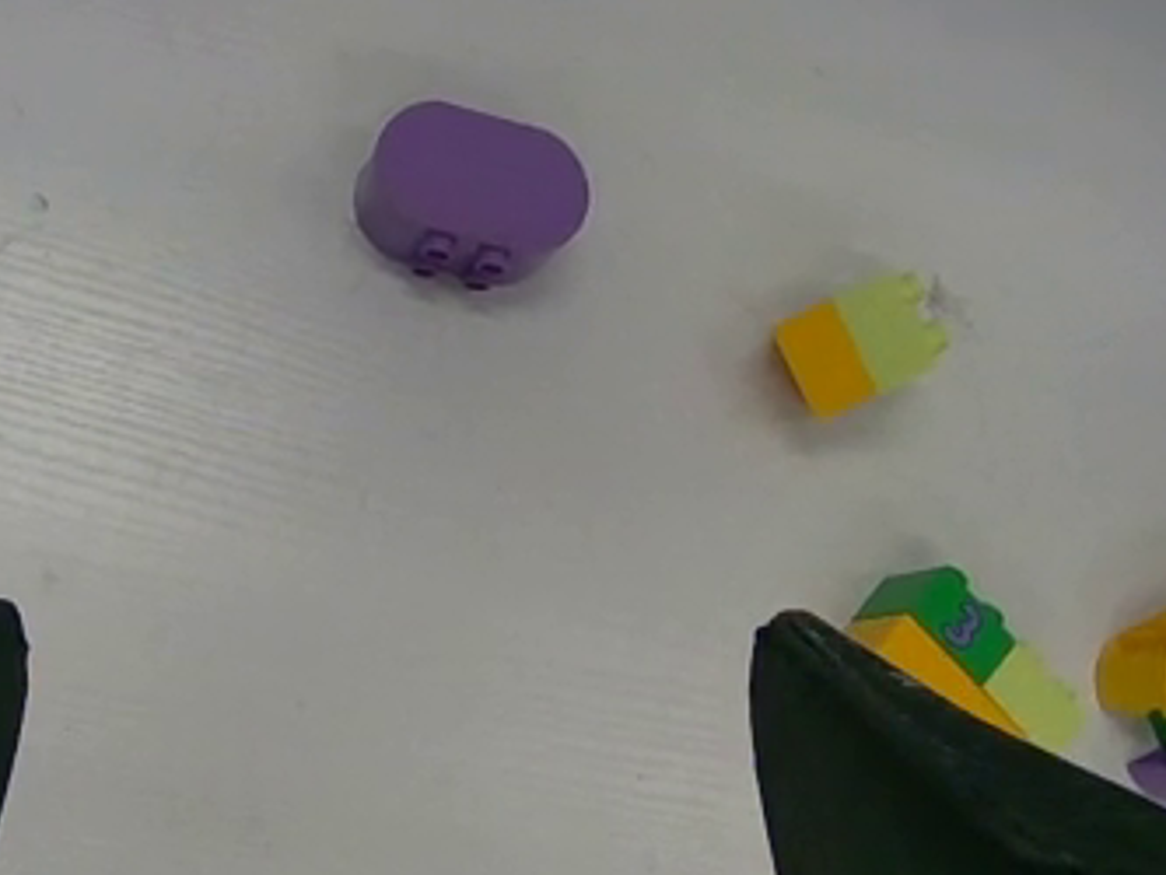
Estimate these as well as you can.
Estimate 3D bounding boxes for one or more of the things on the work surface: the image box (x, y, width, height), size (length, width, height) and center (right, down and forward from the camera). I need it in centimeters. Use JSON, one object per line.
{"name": "purple toy block", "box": [354, 102, 234, 188], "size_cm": [6.1, 4.6, 3.3], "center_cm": [-3.5, -6.6, 39.8]}
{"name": "orange and green block", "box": [774, 273, 175, 143], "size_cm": [7.5, 3.1, 4.6], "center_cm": [9.2, -3.1, 43.2]}

